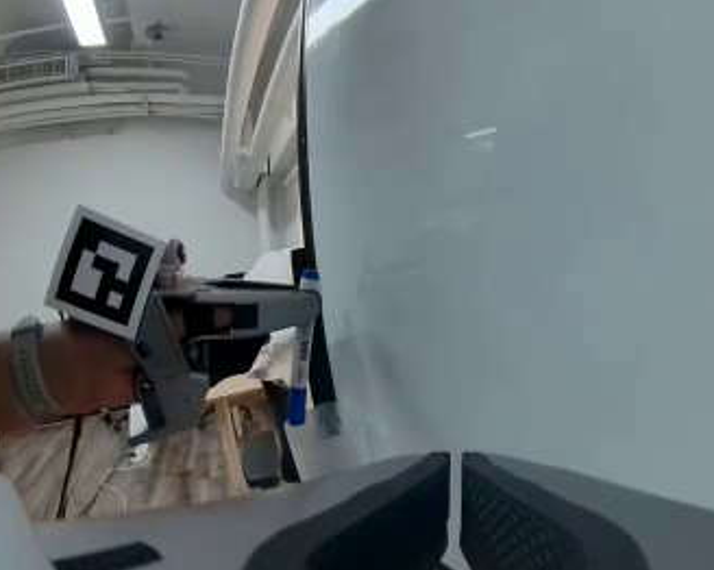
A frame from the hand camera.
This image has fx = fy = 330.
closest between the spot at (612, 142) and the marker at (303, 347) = The spot at (612, 142).
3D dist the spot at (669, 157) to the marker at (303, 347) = 290mm.
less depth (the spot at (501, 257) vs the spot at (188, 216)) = The spot at (501, 257).
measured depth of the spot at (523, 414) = 161mm.
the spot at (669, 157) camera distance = 86mm.
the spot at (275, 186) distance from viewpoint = 3037mm.
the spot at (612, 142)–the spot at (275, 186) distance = 3162mm.
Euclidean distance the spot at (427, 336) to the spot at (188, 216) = 3321mm.
